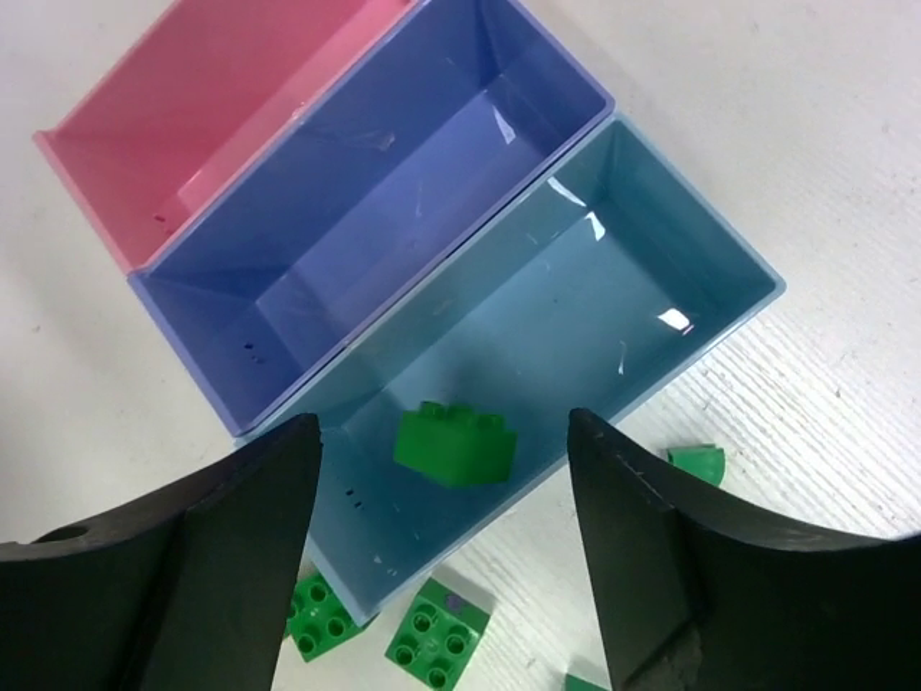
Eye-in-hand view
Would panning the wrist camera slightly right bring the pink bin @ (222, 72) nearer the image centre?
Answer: No.
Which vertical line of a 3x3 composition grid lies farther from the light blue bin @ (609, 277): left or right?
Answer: Left.
